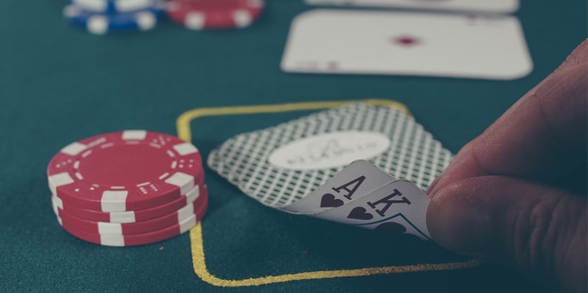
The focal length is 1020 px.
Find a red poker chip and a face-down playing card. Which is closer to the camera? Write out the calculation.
Red poker chip: pixel (125, 171), depth ≈ 25.3 cm
Face-down playing card: pixel (327, 156), depth ≈ 28.7 cm
Compare the depths: 25.3 < 28.7
Closer: red poker chip
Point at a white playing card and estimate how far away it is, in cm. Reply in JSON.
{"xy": [407, 44], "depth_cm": 37.3}
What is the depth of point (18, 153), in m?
0.291
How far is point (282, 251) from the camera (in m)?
0.246
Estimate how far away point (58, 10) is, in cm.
41.2
